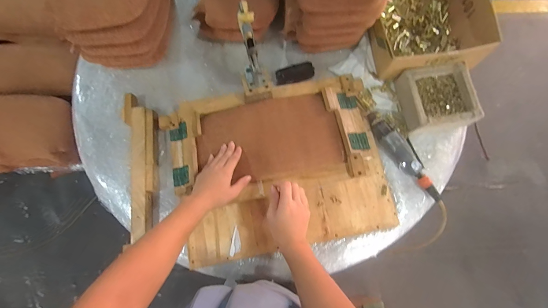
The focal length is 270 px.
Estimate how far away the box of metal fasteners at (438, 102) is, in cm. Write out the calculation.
Edge pixels: (398, 104), (475, 91)
Actual size across the view ≈ 21.4 cm
Apparent size = √((475 − 398)² + (104 − 91)²) = 78 px
Distance = focal length × actual size / apparent size = 270 × 21.4 / 78 = 74.1 cm
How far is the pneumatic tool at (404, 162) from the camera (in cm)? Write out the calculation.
Edge pixels: (367, 117), (441, 199)
Actual size across the view ≈ 30.0 cm
Apparent size = √((441 − 367)² + (199 − 117)²) = 110 px
Distance = focal length × actual size / apparent size = 270 × 30.0 / 110 = 73.6 cm
